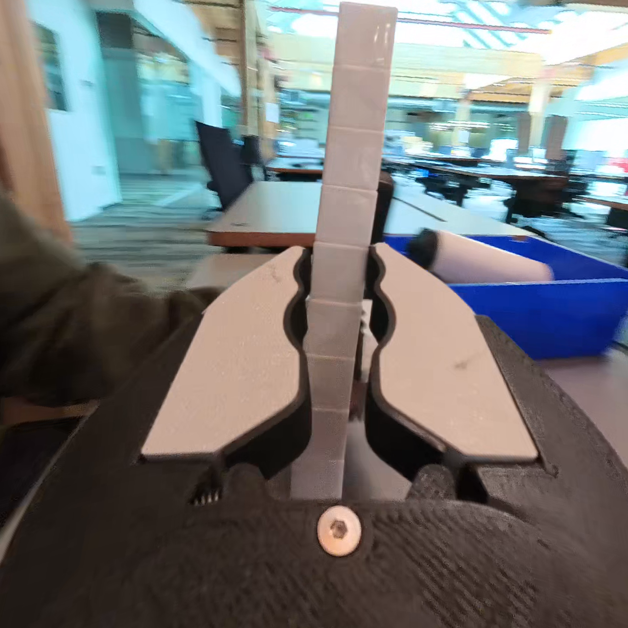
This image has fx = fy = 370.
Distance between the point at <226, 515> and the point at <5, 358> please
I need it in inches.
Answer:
Around 15.6 in.
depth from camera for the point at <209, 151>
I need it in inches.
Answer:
Around 48.1 in.
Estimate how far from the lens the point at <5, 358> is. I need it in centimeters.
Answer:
Around 35.7 cm.
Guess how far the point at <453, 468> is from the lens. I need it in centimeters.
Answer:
Around 6.5 cm.
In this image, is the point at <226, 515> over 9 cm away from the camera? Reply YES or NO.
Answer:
NO.
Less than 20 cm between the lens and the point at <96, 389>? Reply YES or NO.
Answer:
NO.
